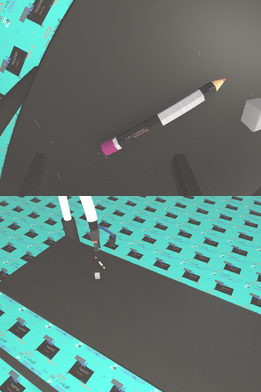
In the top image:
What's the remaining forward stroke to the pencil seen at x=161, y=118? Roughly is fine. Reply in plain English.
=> Only counting the approach direction, the pencil seen at x=161, y=118 is forward of the fingertip plane by 4 centimetres.
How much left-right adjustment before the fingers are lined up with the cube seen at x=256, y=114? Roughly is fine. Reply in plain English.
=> Laterally, the cube seen at x=256, y=114 lies away from the gripper tips by 14 centimetres right.
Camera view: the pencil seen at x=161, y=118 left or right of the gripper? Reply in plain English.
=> In the photo, the pencil seen at x=161, y=118 is found to the right of the gripper.
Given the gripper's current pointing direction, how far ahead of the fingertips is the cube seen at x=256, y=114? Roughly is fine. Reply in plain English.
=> Along where the gripper points, the separation between its tips and the cube seen at x=256, y=114 is 4 centimetres.
